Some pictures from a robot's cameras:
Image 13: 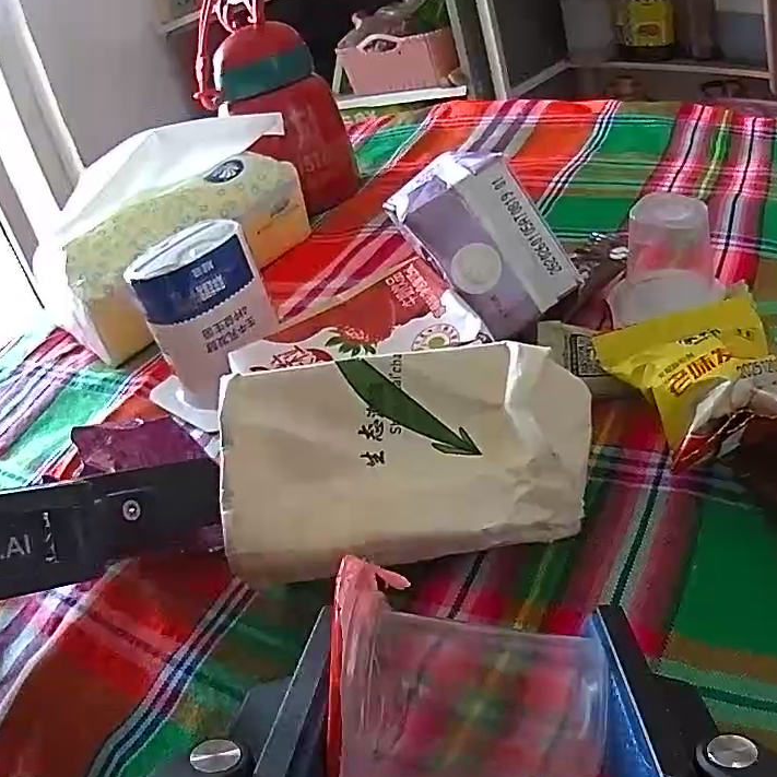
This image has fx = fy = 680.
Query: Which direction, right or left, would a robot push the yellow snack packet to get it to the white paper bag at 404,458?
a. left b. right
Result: a. left
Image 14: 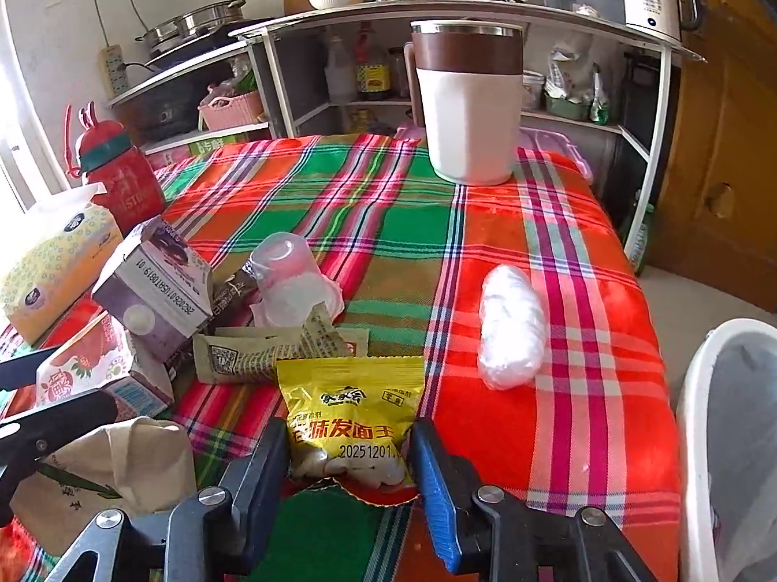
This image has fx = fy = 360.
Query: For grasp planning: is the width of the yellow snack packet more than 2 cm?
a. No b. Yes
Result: b. Yes
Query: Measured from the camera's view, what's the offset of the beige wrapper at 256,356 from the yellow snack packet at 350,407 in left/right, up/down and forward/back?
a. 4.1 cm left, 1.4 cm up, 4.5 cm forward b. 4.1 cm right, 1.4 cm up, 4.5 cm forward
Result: a. 4.1 cm left, 1.4 cm up, 4.5 cm forward
